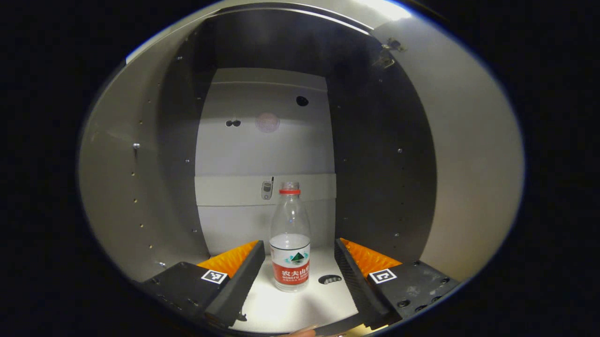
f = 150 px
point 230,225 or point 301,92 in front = point 230,225
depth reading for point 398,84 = 16.3 cm
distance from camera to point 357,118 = 28.9 cm
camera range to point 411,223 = 16.3 cm
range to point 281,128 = 35.9 cm
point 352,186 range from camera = 32.2 cm
